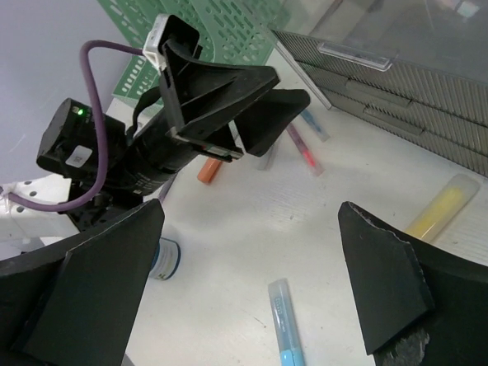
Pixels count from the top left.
Suppose a bug flipped the camera feed horizontally. Would the blue highlighter at 281,291 then show up to the right or left of the yellow highlighter at 462,188?
right
Someone directly behind the camera, looking where it looks, wants to face the yellow highlighter at 462,188. Should they turn right or left?
right
Pushing a blind up over this picture from the bottom, which disappears first: the yellow highlighter at 462,188 or the blue highlighter at 281,291?
the blue highlighter
